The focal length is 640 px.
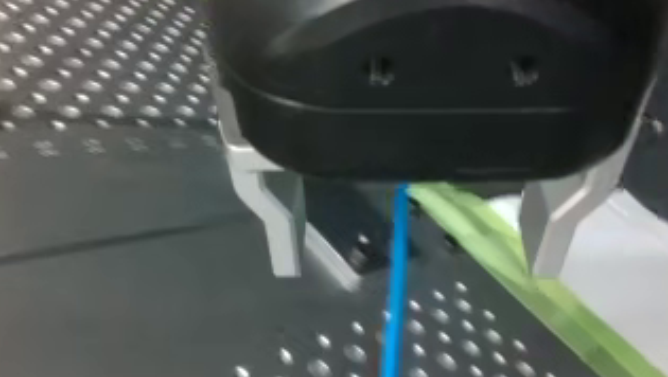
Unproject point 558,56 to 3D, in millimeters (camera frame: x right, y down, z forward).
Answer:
(26, -15, 74)

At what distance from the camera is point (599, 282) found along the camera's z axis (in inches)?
15.46

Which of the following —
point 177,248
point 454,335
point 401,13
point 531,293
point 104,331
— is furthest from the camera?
point 531,293

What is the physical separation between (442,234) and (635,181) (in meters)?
0.32

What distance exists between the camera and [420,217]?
0.36 metres

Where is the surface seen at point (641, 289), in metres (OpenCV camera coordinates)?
(0.203, 0.066, 0.414)

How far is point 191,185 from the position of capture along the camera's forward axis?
29.0cm

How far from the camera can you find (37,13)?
35.2cm

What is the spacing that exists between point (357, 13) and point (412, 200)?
11.78 inches

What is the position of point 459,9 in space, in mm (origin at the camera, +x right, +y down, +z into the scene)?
(14, -19, 71)

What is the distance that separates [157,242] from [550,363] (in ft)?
0.61

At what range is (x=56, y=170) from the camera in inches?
10.28

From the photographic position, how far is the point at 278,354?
232 millimetres

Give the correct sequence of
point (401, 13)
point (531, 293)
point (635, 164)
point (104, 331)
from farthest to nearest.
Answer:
point (635, 164) > point (531, 293) > point (104, 331) > point (401, 13)

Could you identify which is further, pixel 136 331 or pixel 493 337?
pixel 493 337

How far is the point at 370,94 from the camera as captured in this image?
80mm

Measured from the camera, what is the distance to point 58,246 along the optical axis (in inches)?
9.05

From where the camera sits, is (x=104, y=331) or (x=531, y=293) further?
(x=531, y=293)

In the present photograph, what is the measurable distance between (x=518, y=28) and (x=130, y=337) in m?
0.18

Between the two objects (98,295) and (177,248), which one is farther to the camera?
(177,248)

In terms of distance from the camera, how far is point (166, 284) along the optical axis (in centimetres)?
23.6

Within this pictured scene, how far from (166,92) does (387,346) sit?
7.25 inches

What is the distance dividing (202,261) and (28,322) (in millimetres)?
69
